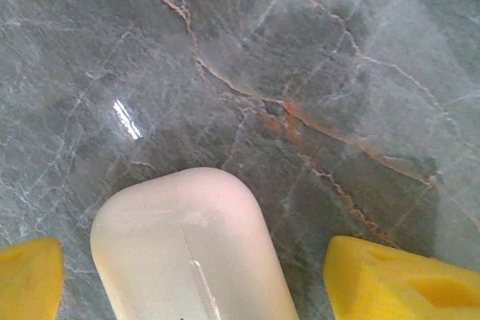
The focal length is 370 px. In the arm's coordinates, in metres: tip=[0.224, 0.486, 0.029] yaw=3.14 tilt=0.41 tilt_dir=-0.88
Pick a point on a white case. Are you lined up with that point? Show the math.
White case: pixel (190, 271)
Spot straight below the gripper: (195, 255)
Gap right in the image ≈ 0.001 m
Gap up in the image ≈ 0.001 m
Image right, in the arm's axes = (cos(yaw), sin(yaw)) = (cos(3.14), sin(3.14)) = (-1.000, 0.002)
Image up, in the arm's axes = (-sin(yaw), cos(yaw)) = (-0.002, -1.000)
Move = gap right × image right + gap up × image up = 0.001 × (-1.000, 0.002) + 0.001 × (-0.002, -1.000) = (-0.001, -0.001) m
Target = tip + move = (0.224, 0.486) + (-0.001, -0.001) = (0.223, 0.485) m
Distance to move = √((-0.001)² + (-0.001)²) = 0.001 m
Lined up (within 0.02 m)? 0.001 < 0.02, so yes
